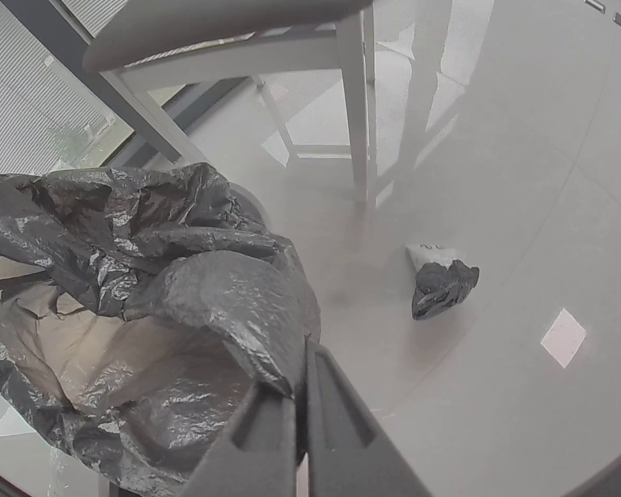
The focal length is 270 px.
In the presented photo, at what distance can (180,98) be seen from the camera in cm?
69.6

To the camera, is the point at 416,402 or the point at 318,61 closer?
the point at 318,61

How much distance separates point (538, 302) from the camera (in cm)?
44.8

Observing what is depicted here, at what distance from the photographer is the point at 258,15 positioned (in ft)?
0.562

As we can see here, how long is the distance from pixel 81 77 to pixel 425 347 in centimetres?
87.1

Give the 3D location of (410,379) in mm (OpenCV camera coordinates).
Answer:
(184, 244, 471)

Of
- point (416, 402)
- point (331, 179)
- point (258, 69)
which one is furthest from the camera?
point (331, 179)

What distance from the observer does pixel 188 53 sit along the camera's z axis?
9.40 inches

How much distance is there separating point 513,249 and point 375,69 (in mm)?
589

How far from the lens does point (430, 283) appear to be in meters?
0.382

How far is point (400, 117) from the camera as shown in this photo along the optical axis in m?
0.606

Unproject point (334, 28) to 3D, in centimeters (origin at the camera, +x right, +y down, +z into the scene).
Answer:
(2.4, -19.8, 19.7)

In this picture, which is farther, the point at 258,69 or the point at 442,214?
the point at 442,214

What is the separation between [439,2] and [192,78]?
1028mm

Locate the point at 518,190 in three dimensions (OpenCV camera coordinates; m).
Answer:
(0.462, -0.113, 0.505)

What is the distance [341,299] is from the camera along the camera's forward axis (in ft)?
1.748

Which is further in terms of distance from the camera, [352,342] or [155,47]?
[352,342]

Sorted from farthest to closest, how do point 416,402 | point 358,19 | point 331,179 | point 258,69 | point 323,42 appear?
point 331,179
point 416,402
point 258,69
point 323,42
point 358,19

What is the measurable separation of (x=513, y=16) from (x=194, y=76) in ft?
3.737

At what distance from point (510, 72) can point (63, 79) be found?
1.224m

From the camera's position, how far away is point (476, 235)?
19.94 inches

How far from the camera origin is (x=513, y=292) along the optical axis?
46.5 centimetres

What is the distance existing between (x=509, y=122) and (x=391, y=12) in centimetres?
59.3
